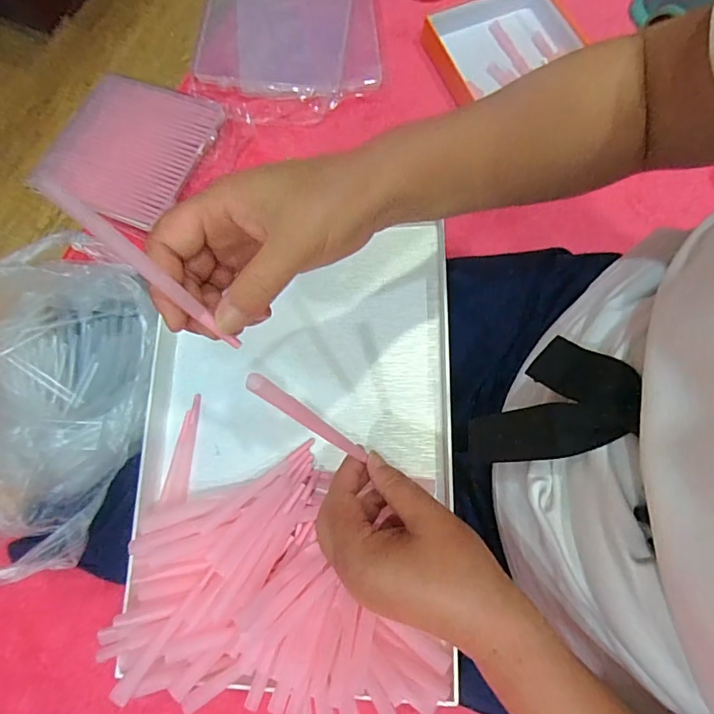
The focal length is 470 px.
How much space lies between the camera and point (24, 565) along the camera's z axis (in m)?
0.379

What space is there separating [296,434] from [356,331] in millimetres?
105

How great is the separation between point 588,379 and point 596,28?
77.8 cm

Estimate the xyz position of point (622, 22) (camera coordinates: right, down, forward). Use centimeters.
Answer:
(42.8, -53.9, 76.3)

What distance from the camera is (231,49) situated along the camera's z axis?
0.664 meters

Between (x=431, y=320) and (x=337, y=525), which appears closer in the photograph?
(x=337, y=525)

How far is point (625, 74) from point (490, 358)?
0.206 m

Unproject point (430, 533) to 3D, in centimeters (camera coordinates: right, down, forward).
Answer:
(4.1, 9.9, 26.5)

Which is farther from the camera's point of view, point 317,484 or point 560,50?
point 560,50

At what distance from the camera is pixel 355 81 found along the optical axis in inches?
26.46

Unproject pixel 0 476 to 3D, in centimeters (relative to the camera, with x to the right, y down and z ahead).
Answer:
(-29.0, 9.7, 38.5)

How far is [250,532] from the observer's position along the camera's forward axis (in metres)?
0.366

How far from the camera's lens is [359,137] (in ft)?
2.195

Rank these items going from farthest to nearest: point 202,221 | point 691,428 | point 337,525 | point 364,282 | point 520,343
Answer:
point 364,282
point 520,343
point 337,525
point 202,221
point 691,428

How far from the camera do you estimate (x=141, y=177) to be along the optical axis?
623 millimetres

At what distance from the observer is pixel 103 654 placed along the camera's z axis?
1.133 feet

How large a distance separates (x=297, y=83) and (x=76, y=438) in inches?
21.09

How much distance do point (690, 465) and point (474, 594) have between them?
125mm

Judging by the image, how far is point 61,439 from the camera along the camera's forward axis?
0.417 meters

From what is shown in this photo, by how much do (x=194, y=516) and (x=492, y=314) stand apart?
0.287 m

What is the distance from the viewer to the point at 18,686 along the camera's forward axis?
482 millimetres

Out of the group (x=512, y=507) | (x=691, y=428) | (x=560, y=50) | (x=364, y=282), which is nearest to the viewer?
(x=691, y=428)

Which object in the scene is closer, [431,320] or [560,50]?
[431,320]
